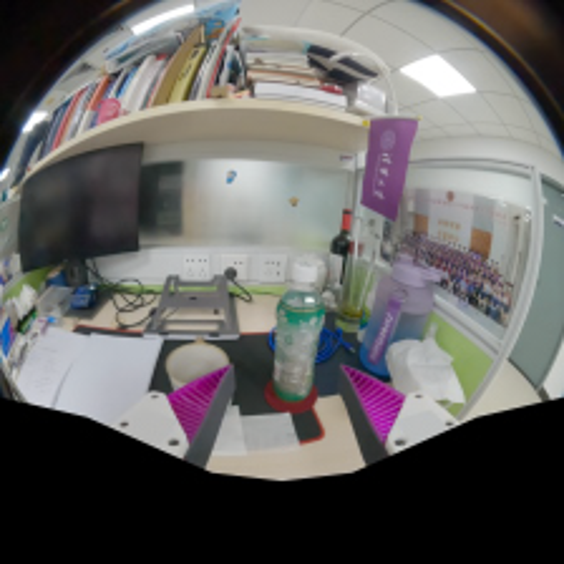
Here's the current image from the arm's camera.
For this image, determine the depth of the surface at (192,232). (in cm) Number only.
61.4
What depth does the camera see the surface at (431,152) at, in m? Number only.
0.301
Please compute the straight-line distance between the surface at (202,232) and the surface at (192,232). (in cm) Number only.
3.2
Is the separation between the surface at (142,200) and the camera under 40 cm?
No.
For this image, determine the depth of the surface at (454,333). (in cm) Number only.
28.2
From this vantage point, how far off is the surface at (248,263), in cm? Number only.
64.2
